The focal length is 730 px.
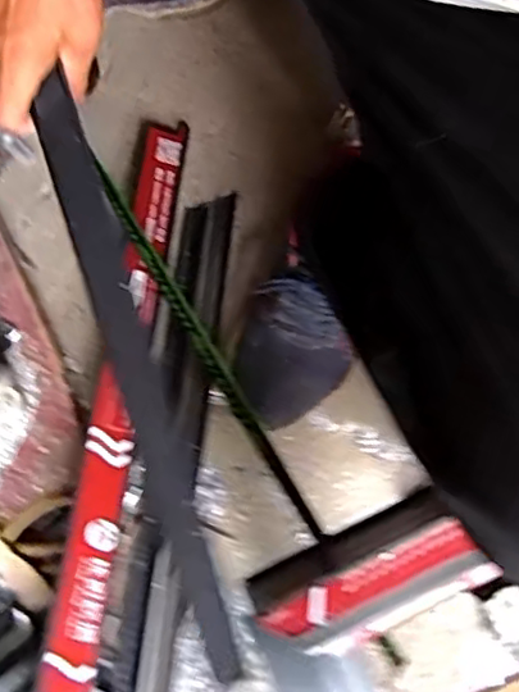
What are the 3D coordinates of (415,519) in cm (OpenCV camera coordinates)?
(11.0, 11.8, 55.6)

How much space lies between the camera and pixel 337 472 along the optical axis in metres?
0.725

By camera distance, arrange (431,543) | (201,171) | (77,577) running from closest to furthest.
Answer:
(431,543) → (77,577) → (201,171)

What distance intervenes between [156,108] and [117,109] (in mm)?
48

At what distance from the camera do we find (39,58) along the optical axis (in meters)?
0.447

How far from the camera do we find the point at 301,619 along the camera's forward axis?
20.66 inches

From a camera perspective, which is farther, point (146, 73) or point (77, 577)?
point (146, 73)

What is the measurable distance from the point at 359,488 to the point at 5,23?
0.510 metres

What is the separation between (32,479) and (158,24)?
47.9 cm

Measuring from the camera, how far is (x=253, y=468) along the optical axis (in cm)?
72.2

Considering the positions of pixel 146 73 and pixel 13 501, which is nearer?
pixel 13 501

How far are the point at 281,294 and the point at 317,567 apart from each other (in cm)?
21.6

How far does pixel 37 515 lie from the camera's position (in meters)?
0.680

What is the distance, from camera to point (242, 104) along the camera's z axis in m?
0.741

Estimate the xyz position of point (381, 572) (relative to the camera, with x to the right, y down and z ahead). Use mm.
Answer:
(80, 146, 528)

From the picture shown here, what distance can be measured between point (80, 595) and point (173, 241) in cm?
32.2

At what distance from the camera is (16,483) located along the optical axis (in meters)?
0.678

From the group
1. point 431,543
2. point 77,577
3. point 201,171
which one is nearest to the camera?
point 431,543

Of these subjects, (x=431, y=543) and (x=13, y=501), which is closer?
(x=431, y=543)

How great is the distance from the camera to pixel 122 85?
752 millimetres

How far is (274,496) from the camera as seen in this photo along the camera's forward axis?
2.356 ft

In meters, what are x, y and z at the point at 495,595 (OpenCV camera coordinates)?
(0.182, 0.188, 0.625)

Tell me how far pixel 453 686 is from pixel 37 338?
48.2cm
